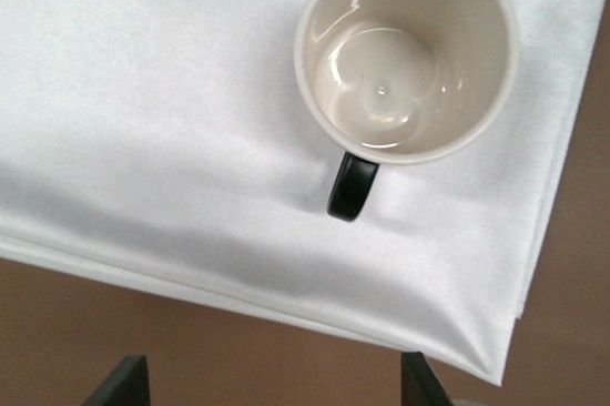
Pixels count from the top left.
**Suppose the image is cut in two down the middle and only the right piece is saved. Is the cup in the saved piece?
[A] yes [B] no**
A

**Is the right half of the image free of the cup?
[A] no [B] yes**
A

